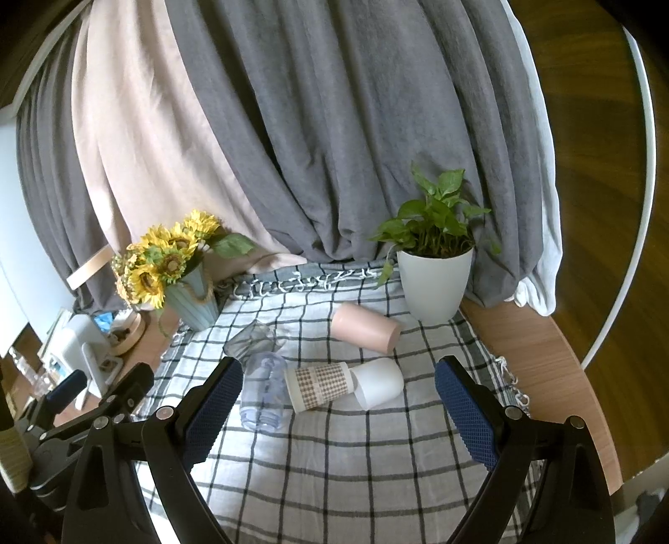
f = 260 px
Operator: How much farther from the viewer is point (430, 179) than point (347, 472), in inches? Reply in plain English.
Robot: About 7.0 inches.
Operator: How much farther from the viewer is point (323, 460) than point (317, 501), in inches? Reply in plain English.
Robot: About 2.1 inches.
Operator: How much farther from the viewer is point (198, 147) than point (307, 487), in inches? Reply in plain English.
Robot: About 8.5 inches.
